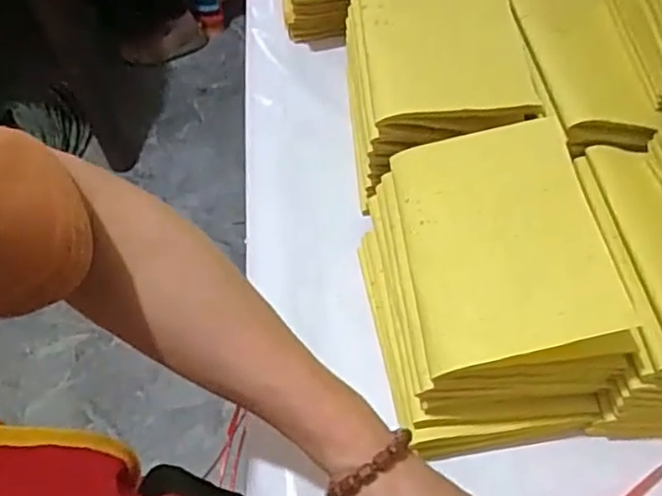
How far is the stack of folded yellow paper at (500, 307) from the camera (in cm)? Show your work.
Endpoints: (463, 135), (536, 440)
Actual size ≈ 19.7 cm
Apparent size = √((536 - 463)² + (440 - 135)²) = 314 px
Focal length ≈ 670 px
Depth = focal length × actual size / apparent size = 670 × 19.7 / 314 = 42.0 cm
